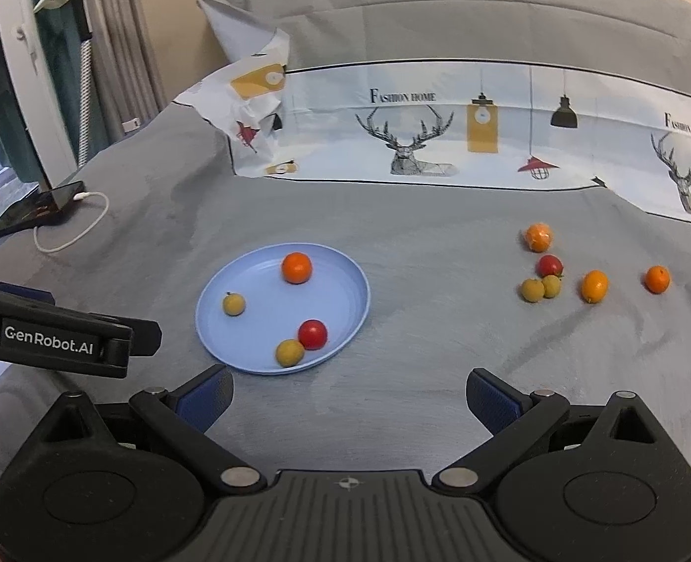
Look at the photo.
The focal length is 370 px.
Which is the more distant of pixel (x=392, y=451) and pixel (x=589, y=180)? pixel (x=589, y=180)
Is the orange fruit at (x=297, y=267) farther from the camera than pixel (x=47, y=149)? no
Pixel (x=264, y=178) and pixel (x=102, y=365): which of them is farther from the lens? pixel (x=264, y=178)
Give the pixel coordinates of the grey bed cover. (x=428, y=228)
